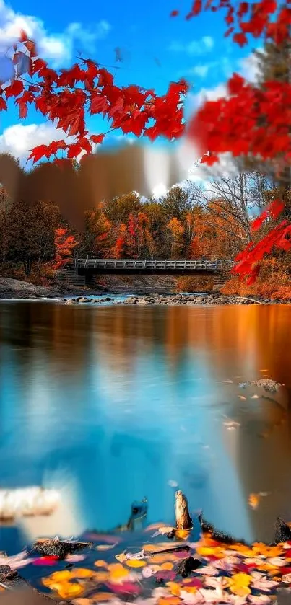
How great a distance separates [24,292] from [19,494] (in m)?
28.2

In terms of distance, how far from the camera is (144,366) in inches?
308

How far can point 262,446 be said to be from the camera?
399cm

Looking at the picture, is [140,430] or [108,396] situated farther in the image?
[108,396]

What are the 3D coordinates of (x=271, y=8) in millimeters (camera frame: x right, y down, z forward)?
(739, -1722, 2812)

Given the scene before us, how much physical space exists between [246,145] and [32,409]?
3967mm

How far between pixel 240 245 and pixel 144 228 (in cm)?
3192

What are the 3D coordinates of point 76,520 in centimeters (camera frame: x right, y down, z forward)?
(-41, 130, 286)

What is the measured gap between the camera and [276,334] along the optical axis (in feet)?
38.8

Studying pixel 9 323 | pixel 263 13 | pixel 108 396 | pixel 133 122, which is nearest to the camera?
pixel 263 13

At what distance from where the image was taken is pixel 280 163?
2.83m

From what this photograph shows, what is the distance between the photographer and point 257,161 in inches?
108

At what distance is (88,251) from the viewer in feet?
169

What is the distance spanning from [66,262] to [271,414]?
130 feet

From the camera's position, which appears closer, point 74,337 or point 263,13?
point 263,13

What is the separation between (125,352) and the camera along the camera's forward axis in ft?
30.8

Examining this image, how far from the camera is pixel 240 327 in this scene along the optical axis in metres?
13.7

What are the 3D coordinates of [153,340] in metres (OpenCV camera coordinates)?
(0.18, 0.88, 11.09)

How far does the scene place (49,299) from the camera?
28.2 meters

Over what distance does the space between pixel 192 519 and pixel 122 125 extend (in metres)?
3.23

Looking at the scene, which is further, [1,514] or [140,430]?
[140,430]

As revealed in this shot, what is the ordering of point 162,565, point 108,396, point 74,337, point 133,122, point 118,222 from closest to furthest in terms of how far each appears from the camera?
point 162,565
point 133,122
point 108,396
point 74,337
point 118,222

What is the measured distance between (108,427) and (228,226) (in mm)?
26033
